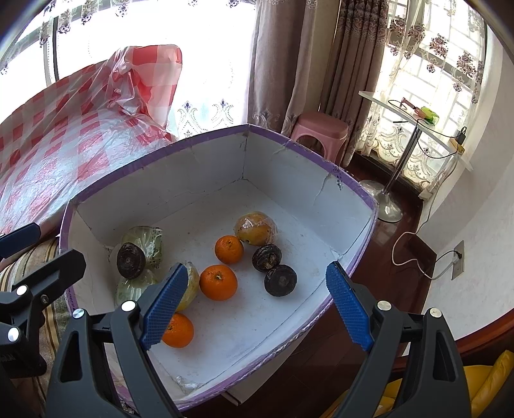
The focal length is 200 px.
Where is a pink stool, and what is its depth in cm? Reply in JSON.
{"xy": [331, 131], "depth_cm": 91.9}
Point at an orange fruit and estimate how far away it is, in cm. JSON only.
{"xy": [218, 280], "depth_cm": 20.6}
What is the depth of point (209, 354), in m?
0.178
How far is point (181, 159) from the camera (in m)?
0.264
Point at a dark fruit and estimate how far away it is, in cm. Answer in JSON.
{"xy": [281, 279], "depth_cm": 22.9}
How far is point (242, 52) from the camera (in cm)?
78.6
